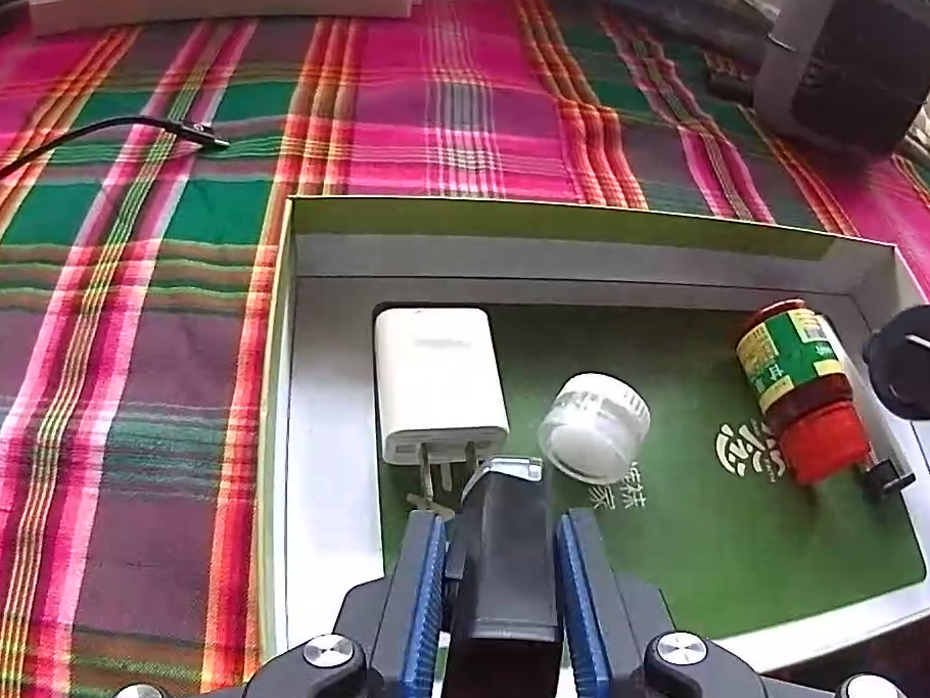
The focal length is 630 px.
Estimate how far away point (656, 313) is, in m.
0.224
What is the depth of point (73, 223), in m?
0.199
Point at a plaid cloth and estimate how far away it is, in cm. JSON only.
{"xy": [37, 389], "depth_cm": 15.9}
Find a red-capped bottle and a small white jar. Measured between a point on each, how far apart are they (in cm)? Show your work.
Red-capped bottle: pixel (798, 389), depth ≈ 18.1 cm
Small white jar: pixel (594, 425), depth ≈ 16.2 cm
Gap in the image plane ≈ 7.0 cm
Depth gap = 18.1 − 16.2 = 1.9 cm
Straight-line distance = √(gap in the image plane² + depth gap²) = √(7.0² + 1.9²) = 7.3 cm
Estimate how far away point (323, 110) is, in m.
0.261
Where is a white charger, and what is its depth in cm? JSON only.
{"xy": [435, 379], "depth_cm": 16.5}
